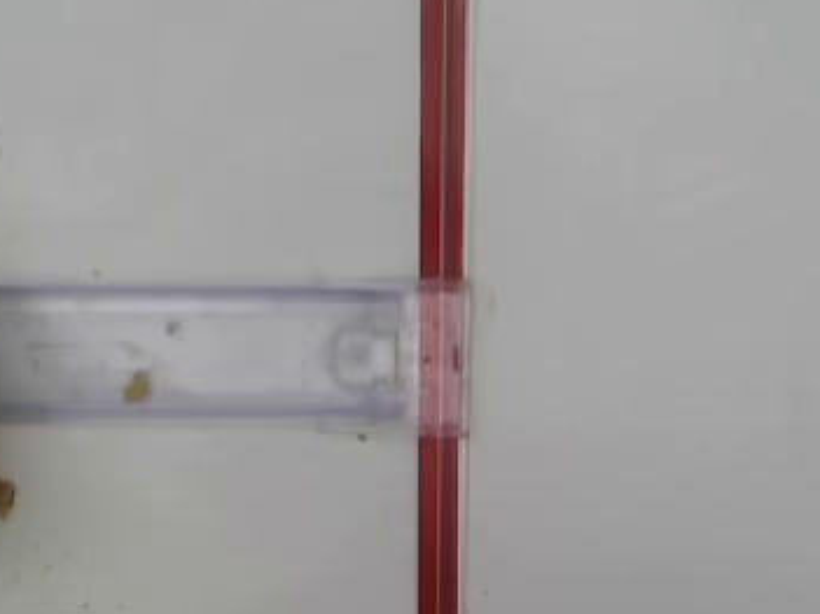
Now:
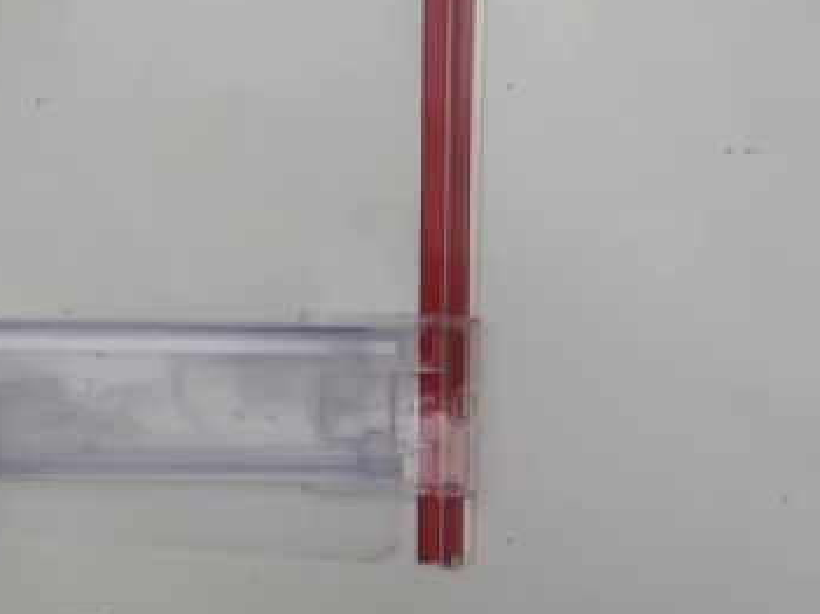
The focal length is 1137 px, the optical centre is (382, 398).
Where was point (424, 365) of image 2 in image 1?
out of view
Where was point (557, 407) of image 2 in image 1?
out of view
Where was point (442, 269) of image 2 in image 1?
out of view
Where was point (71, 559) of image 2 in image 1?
out of view
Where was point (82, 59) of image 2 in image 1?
[154, 582]
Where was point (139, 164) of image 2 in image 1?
out of view
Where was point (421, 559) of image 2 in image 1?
out of view
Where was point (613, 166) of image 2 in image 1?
out of view
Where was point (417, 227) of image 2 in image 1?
out of view
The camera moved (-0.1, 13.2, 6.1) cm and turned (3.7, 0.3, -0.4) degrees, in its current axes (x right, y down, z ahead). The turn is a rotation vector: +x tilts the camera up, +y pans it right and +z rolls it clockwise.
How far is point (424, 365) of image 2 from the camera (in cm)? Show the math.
Match in image 1: out of view, so can't triangulate
Estimated depth ≈ 23.8 cm
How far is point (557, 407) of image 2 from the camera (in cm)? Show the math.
Match in image 1: out of view, so can't triangulate
Estimated depth ≈ 24.1 cm
